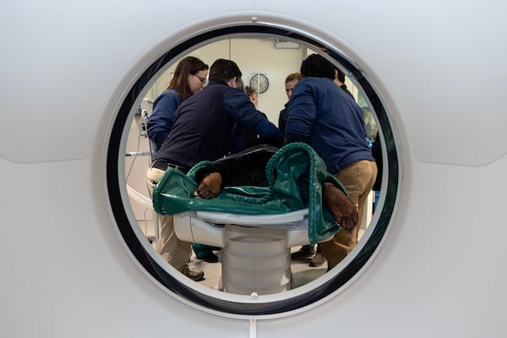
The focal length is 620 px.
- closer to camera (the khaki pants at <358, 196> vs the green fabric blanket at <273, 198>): green fabric blanket
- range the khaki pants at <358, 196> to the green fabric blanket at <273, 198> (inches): 38.0
